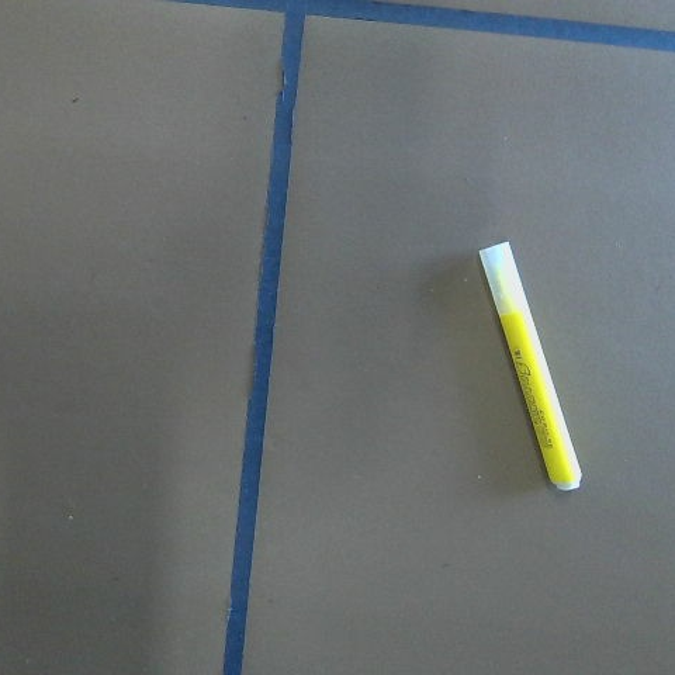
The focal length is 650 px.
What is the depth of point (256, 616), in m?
0.345
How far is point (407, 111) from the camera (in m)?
0.337
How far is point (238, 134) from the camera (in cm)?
33.7
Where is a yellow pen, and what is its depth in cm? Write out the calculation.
Pixel: (498, 263)
Endpoints: (493, 247), (570, 490)
Apparent size = sqrt((570 - 493)**2 + (490 - 247)**2) = 255 px
Physical size ~ 13.1 cm
Depth = focal length * physical size / apparent size = 650 * 13.1 / 255 = 33.4 cm
